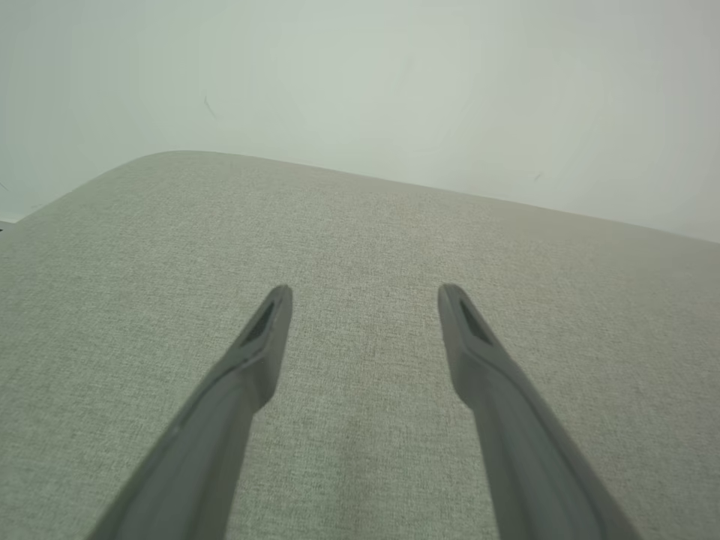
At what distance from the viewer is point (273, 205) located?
36.8 cm

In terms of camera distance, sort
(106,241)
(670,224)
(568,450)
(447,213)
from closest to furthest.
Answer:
(568,450) < (106,241) < (447,213) < (670,224)

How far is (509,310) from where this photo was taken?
27.7cm

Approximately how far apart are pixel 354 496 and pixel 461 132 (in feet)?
1.990

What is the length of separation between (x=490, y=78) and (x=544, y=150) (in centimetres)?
15.8

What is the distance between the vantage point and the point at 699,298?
33.4 centimetres

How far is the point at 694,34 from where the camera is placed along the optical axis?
1.745ft

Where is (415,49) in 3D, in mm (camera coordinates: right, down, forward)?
(88, -345, 575)

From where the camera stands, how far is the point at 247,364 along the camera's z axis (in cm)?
7.9

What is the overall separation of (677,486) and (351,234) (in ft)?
0.929

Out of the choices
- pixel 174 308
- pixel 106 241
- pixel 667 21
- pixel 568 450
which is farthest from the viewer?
pixel 667 21

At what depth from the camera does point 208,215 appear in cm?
33.4

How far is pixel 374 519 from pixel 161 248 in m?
0.243

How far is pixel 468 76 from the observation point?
0.590m

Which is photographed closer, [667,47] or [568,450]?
[568,450]

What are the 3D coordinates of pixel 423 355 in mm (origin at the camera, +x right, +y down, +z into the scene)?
(41, 55, 232)

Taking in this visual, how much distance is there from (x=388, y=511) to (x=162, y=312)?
0.178 m

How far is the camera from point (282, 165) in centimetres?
48.4

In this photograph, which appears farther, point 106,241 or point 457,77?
point 457,77

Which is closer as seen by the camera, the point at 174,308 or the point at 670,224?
the point at 174,308

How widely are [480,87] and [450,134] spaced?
0.275 feet

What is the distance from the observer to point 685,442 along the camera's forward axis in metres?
0.209

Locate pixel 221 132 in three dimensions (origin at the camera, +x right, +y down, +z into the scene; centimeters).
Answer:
(-24.6, -24.5, 65.5)
